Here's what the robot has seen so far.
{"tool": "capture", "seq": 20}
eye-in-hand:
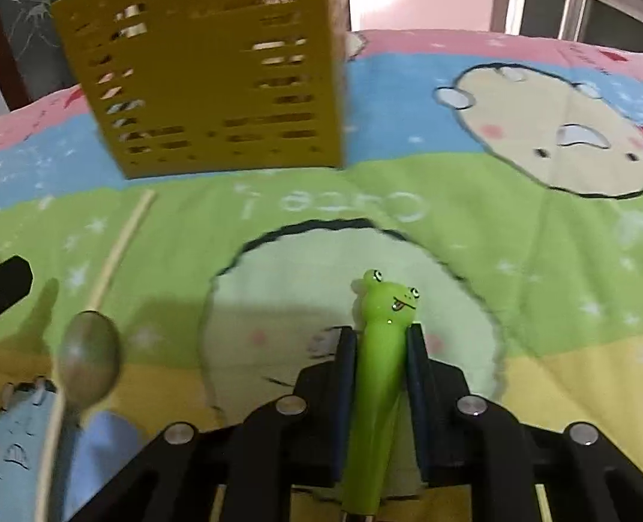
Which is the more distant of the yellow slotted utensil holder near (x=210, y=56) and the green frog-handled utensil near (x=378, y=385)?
The yellow slotted utensil holder.
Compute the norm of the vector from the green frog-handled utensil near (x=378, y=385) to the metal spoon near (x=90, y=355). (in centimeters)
It's about 12.2 cm.
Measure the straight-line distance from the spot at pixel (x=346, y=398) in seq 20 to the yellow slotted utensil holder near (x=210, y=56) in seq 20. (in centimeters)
approx 15.7 cm
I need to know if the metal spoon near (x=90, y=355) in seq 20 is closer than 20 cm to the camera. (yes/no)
yes
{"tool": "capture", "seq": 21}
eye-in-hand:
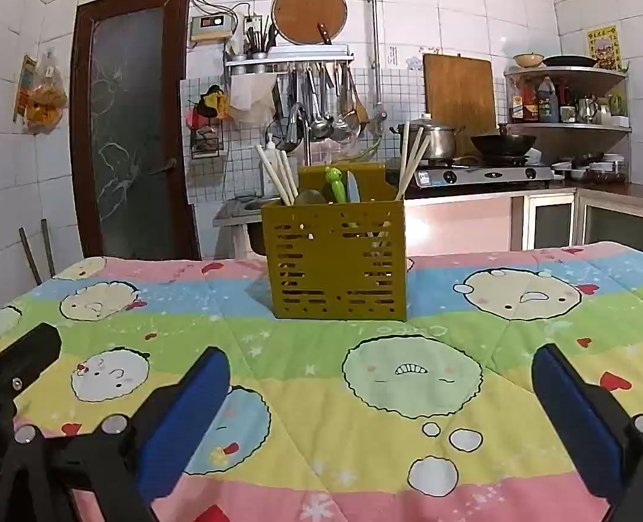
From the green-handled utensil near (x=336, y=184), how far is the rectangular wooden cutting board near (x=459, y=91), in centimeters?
They're about 169.4 cm apart.
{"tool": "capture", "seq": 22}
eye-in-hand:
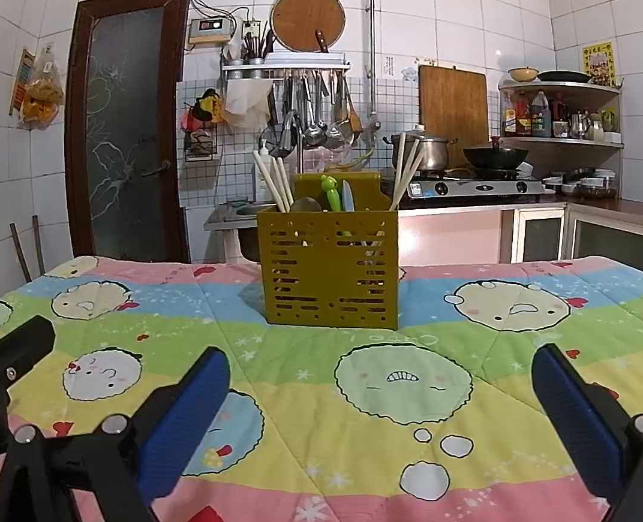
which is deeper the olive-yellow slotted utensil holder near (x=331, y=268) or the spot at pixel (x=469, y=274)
the spot at pixel (x=469, y=274)
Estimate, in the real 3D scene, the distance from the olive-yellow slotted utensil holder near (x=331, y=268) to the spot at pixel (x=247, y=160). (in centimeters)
Around 142.2 cm.
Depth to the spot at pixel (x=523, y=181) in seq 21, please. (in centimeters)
The spot at pixel (x=523, y=181) in seq 21 sits about 139.5 cm away.
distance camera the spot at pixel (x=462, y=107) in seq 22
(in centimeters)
Looks like 179.1 cm.
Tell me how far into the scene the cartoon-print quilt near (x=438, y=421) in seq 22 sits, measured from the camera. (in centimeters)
I'd say 23.8 cm.
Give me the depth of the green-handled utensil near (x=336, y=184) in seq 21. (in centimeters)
Roughly 42.3 cm from the viewpoint.
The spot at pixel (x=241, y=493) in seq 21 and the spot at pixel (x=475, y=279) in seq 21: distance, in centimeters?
~37.6 cm
